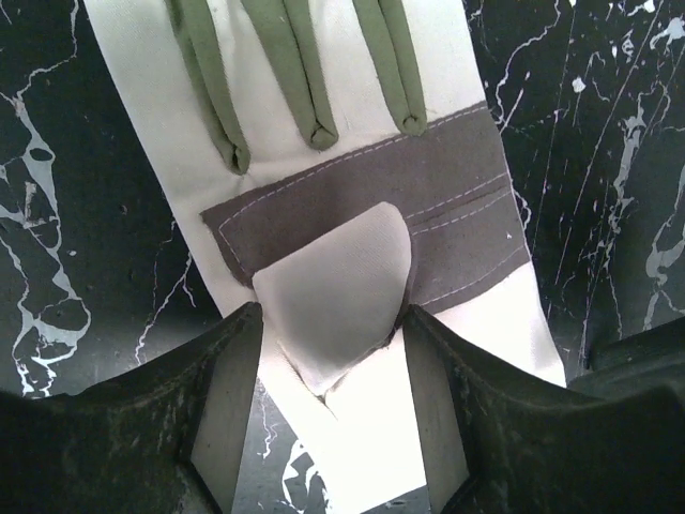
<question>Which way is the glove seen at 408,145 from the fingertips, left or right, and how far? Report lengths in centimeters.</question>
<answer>3.2 right</answer>
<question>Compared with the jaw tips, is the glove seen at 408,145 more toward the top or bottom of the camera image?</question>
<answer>top</answer>
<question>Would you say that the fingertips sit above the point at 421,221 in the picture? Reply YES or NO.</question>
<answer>NO</answer>
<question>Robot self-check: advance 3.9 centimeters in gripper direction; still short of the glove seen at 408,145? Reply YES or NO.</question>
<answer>YES</answer>
